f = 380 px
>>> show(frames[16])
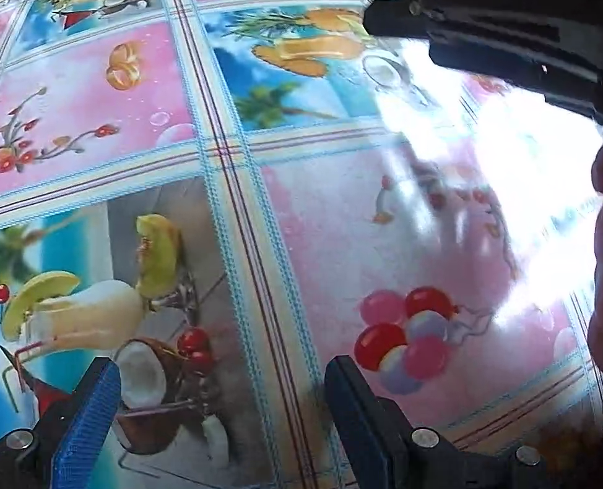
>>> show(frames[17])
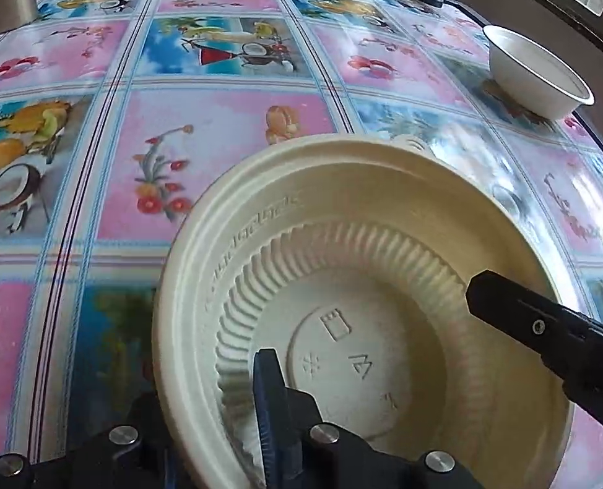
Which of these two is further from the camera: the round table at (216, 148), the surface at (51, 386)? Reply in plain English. Between the round table at (216, 148) and the surface at (51, 386), the more distant from the lens is the round table at (216, 148).
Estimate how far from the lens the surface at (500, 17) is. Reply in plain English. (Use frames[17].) The distance from the camera to the surface at (500, 17) is 1.255 m.
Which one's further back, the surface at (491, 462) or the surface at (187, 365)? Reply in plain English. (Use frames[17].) Of the two, the surface at (491, 462) and the surface at (187, 365), the farther is the surface at (491, 462).
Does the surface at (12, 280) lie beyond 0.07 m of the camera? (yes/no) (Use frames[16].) yes
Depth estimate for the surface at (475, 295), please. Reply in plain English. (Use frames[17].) In camera coordinates, the surface at (475, 295) has a depth of 0.144 m.
